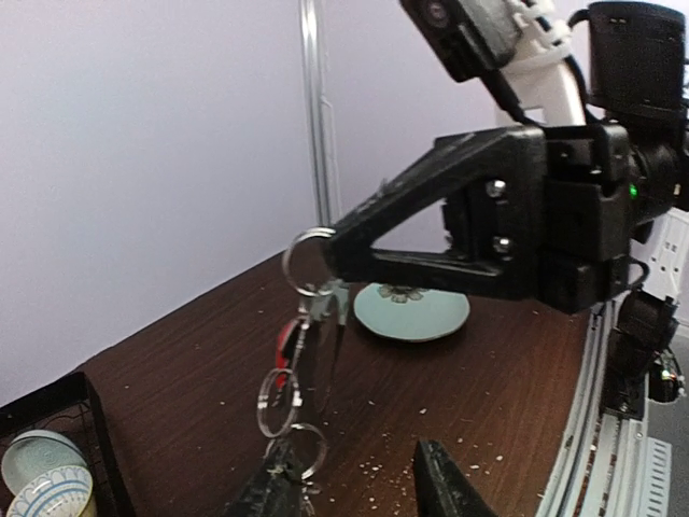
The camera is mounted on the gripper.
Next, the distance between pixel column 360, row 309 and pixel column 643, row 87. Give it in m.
~0.534 m.

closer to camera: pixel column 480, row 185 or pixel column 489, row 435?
Pixel column 480, row 185.

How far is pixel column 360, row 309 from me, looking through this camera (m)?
~0.613 m.

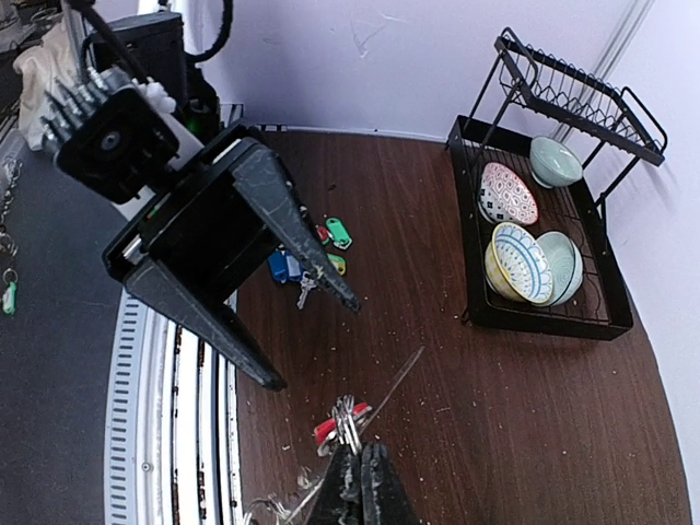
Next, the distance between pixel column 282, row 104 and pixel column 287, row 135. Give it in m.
~0.089 m.

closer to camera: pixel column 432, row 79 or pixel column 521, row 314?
Pixel column 521, row 314.

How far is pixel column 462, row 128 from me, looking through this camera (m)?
~0.654 m.

